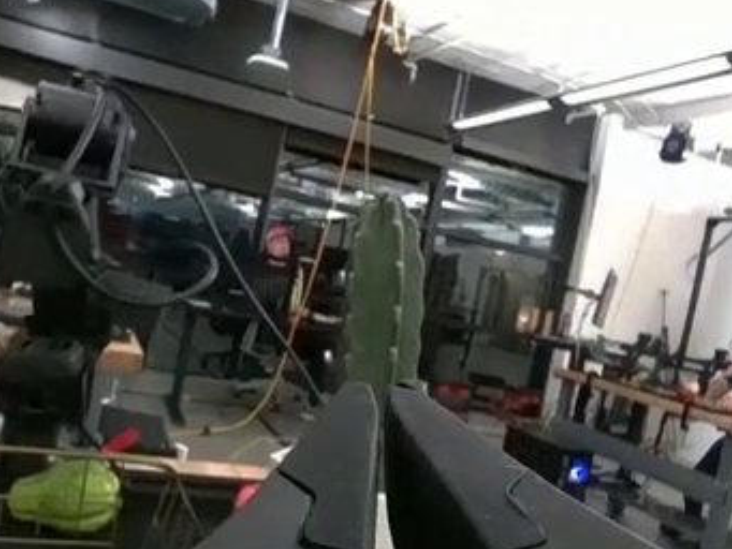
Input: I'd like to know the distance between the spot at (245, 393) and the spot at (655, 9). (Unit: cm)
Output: About 343 centimeters
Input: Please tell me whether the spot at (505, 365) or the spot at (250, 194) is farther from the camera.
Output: The spot at (505, 365)
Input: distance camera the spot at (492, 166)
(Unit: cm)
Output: About 549 centimeters
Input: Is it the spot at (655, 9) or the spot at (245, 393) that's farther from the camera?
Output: The spot at (245, 393)
